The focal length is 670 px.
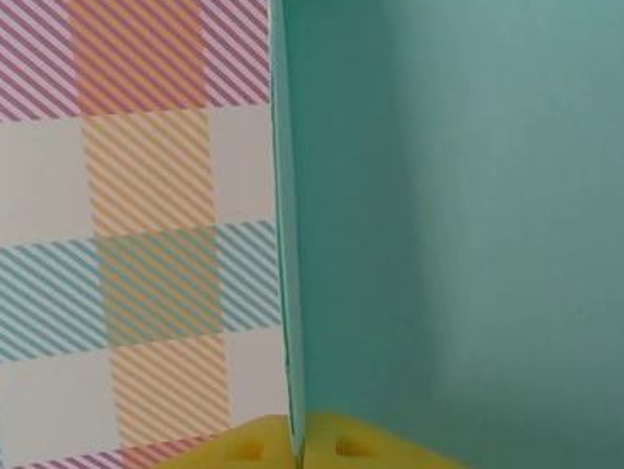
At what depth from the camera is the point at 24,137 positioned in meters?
0.449

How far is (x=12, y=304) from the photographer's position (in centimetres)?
48.0

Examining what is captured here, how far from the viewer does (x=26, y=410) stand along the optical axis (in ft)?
1.659

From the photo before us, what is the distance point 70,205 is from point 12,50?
11.2 cm

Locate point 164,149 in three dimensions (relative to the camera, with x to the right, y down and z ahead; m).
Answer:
(-0.106, -0.061, 0.475)

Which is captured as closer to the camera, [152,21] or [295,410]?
[295,410]

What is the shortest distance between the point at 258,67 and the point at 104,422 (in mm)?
297

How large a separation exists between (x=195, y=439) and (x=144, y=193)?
20.8 cm

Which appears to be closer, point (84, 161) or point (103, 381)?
point (84, 161)

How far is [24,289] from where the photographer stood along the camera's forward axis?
479 millimetres

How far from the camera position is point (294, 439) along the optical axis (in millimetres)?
83

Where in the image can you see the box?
[290,229]

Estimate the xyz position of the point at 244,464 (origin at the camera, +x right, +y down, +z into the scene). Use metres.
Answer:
(-0.008, 0.026, 0.077)

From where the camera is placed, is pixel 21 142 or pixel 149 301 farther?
pixel 149 301

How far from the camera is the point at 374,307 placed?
10.6 centimetres

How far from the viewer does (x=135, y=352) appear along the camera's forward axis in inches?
20.23

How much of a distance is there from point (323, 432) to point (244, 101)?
1.360ft

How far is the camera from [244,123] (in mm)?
482
